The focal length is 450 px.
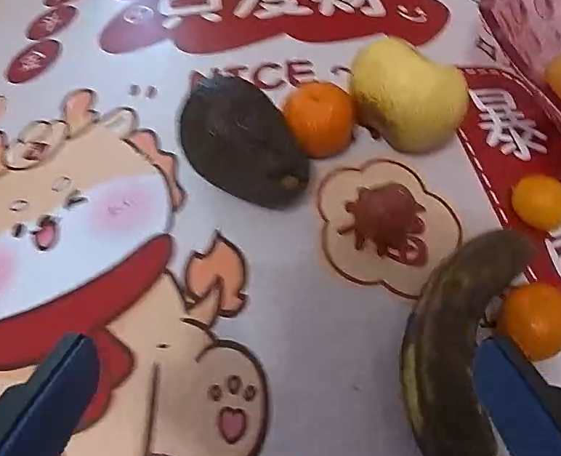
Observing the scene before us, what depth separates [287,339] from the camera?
0.680 feet

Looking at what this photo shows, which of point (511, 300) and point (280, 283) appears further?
point (280, 283)

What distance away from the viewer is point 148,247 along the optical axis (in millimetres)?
234

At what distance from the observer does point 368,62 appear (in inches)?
9.27

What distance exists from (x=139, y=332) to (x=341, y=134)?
0.497 ft

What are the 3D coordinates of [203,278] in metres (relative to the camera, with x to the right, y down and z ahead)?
(-0.039, 0.026, 0.225)

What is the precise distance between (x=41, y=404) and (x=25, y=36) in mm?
417

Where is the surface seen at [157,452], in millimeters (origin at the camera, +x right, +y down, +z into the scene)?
(-55, 101, 177)

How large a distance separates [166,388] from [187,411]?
0.01m

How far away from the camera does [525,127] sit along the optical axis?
0.28 metres

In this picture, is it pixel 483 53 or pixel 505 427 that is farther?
pixel 483 53

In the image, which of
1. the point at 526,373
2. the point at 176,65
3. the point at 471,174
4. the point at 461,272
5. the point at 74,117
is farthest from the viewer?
the point at 176,65

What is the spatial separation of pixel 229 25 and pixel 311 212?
0.20m

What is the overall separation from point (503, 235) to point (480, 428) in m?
0.10

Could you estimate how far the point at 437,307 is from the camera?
182mm

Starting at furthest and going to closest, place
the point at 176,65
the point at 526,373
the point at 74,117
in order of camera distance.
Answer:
1. the point at 176,65
2. the point at 74,117
3. the point at 526,373

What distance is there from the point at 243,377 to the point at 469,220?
0.15 metres

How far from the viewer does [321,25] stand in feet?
1.14

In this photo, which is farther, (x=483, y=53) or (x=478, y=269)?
(x=483, y=53)

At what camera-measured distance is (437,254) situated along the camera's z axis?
23.0 cm

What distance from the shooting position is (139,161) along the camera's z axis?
26.8 centimetres

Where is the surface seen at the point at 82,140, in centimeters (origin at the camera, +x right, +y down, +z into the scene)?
(-13.5, -5.9, 27.9)

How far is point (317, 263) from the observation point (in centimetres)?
22.9
